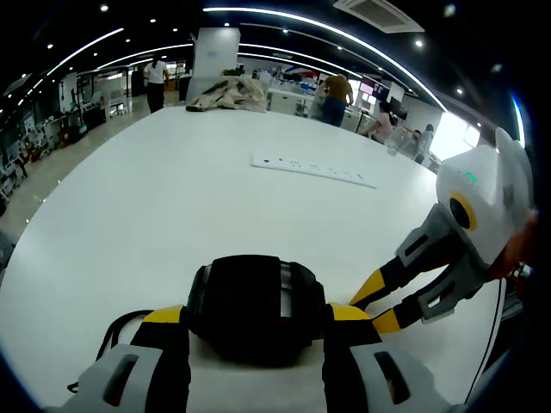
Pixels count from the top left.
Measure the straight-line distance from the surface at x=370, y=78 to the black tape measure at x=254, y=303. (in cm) Roughly 406.0 centimetres.
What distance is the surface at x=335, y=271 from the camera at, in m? Maybe 0.190 metres.
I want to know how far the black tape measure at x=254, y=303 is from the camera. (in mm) I'd estimate 70 millimetres.
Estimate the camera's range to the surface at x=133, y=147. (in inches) Looks like 13.2 inches.
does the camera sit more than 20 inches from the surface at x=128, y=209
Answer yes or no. no
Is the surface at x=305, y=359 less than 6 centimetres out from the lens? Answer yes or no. no
